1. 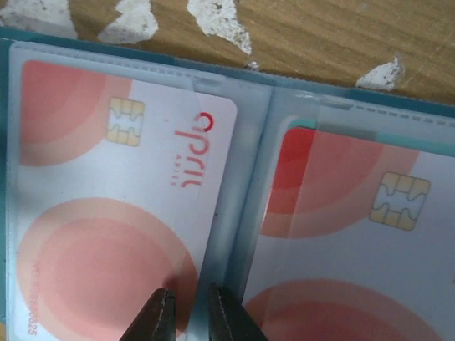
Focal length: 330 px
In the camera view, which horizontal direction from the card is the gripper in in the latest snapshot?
right
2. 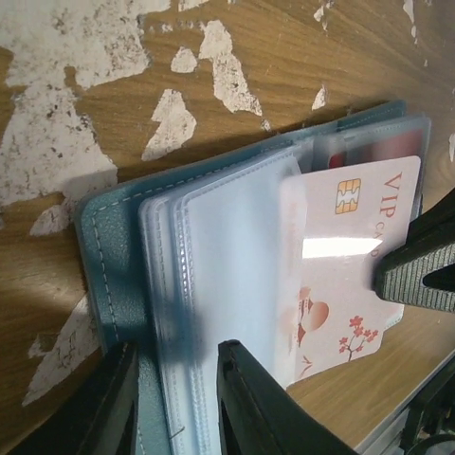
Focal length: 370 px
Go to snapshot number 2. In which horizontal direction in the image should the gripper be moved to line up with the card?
right
